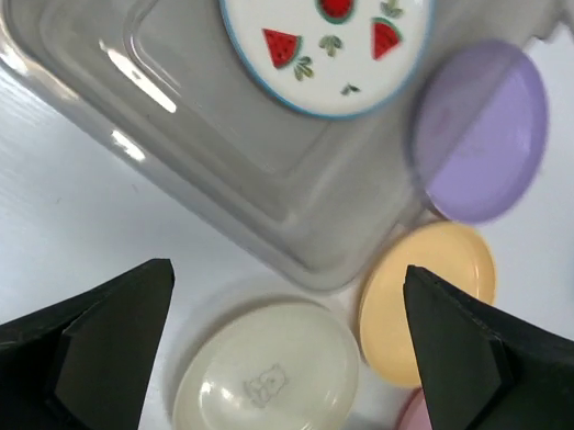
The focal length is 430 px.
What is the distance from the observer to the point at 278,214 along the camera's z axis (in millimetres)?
403

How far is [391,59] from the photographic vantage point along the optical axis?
0.396 meters

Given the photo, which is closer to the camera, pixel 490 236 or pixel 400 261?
pixel 400 261

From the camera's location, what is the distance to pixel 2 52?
29.5 centimetres

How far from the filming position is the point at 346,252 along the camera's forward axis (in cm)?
44.5

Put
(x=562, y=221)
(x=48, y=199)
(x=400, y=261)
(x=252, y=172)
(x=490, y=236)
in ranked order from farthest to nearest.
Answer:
(x=562, y=221) > (x=490, y=236) > (x=400, y=261) > (x=252, y=172) > (x=48, y=199)

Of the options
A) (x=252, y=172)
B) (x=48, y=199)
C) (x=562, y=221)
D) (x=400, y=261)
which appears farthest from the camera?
(x=562, y=221)

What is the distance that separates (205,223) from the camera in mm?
377

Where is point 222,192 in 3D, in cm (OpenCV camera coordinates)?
(-5.6, -1.9, 37.7)

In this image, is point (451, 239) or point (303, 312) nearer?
point (303, 312)

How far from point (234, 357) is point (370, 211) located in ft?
0.655

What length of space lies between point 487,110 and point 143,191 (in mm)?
380

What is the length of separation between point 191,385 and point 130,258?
13.9cm

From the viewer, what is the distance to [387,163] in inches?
17.42

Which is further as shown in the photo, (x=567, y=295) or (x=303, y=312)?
(x=567, y=295)

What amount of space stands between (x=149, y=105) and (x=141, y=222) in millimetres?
93

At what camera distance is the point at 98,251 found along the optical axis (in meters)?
0.346

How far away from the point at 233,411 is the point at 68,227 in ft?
0.784

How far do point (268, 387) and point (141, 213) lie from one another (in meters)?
0.222

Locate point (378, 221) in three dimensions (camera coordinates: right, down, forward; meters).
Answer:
(0.096, 0.006, 0.453)

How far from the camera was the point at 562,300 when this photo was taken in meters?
0.626

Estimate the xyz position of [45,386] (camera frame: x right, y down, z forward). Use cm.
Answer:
(-4.4, 3.2, 7.9)

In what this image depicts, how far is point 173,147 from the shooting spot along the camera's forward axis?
0.353 metres
